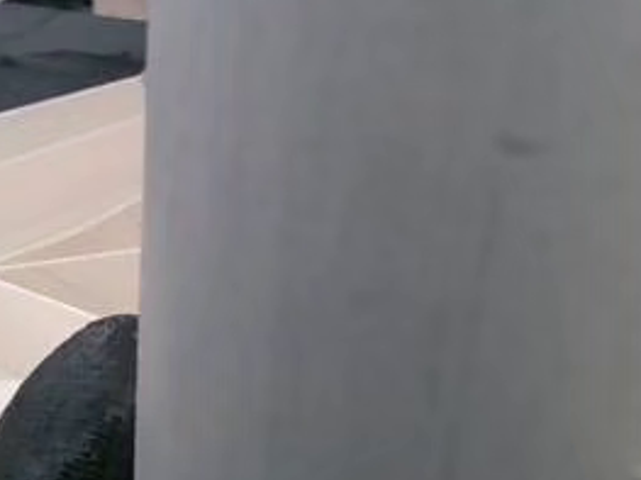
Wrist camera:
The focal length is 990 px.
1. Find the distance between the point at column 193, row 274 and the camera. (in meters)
0.056 meters from the camera.
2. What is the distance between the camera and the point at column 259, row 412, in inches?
Around 2.1 inches.
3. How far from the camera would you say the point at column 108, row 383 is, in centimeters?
7.2 centimeters or so.
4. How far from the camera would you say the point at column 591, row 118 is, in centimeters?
Somewhere near 5.2 centimeters.
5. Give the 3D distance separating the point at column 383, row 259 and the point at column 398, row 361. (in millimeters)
It comes to 5 millimeters.
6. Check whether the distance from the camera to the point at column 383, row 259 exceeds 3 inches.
no
